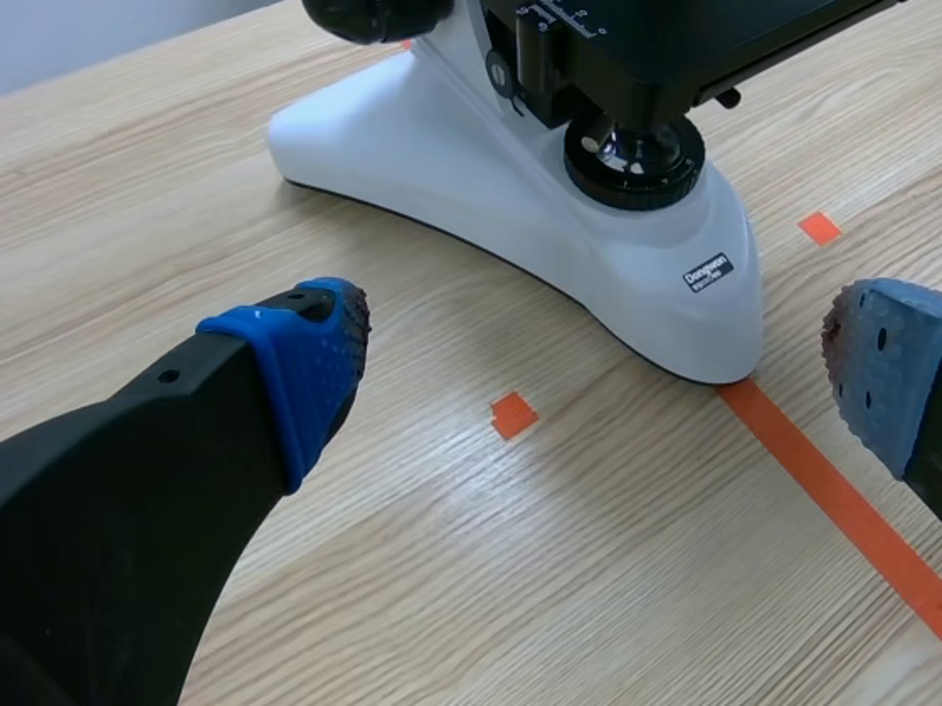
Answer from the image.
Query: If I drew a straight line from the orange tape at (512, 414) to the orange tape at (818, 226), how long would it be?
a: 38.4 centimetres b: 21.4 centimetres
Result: b
